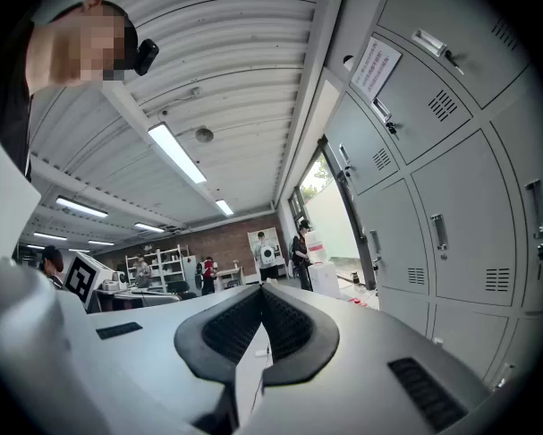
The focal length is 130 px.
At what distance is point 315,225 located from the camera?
3040 millimetres

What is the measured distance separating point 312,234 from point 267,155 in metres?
1.635

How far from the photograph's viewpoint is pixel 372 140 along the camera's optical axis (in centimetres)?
42.8

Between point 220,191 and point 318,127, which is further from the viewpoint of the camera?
point 220,191

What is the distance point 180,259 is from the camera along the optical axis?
3.914 metres

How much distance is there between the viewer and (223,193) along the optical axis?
3.406m

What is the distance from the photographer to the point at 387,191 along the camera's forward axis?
429mm

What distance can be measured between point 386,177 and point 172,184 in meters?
3.167

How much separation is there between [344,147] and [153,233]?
5711 mm

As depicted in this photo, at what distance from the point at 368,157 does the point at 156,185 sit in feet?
10.517

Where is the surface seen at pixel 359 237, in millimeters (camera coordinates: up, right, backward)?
(-257, 1124, -1567)

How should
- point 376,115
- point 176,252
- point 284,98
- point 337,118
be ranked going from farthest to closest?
point 176,252
point 284,98
point 337,118
point 376,115

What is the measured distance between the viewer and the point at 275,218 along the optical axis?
4.887 metres

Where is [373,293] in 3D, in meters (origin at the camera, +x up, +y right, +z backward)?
(-0.930, 1.268, -1.331)

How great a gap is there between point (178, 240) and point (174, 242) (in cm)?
17.2

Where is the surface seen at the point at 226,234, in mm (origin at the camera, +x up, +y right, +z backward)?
(-591, -1585, -4635)

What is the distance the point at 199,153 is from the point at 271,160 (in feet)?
4.508

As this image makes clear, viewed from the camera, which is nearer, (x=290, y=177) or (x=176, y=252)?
(x=290, y=177)

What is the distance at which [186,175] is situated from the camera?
1848mm

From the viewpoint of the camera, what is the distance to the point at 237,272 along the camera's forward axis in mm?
4344

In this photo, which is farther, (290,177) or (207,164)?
(290,177)

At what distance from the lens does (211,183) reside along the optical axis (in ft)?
9.193

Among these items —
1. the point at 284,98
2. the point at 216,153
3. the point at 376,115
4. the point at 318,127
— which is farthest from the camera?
the point at 216,153
